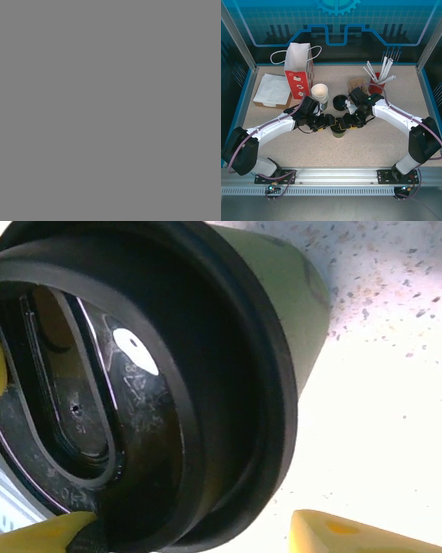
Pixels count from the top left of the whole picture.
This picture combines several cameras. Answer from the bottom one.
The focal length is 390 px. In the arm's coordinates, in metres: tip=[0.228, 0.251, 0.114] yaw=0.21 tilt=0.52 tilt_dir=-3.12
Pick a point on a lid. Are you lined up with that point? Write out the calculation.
Lid: pixel (216, 389)
Spot straight below the gripper: (193, 528)
Error right in the picture ≈ 0.009 m
Error up in the picture ≈ 0.040 m
Picture right, in the arm's axes = (cos(yaw), sin(yaw)) = (cos(0.21), sin(0.21)) = (0.978, 0.208)
Picture up, in the arm's axes = (-sin(yaw), cos(yaw)) = (-0.208, 0.978)
Move = error right × picture right + error up × picture up = 0.009 × (0.978, 0.208) + 0.040 × (-0.208, 0.978) = (0.000, 0.041) m
Target = tip + move = (0.228, 0.251) + (0.000, 0.041) = (0.228, 0.292) m
Length of the move = √(0.000² + 0.041²) = 0.041 m
Lined up (within 0.02 m)? 0.041 ≥ 0.02, so no
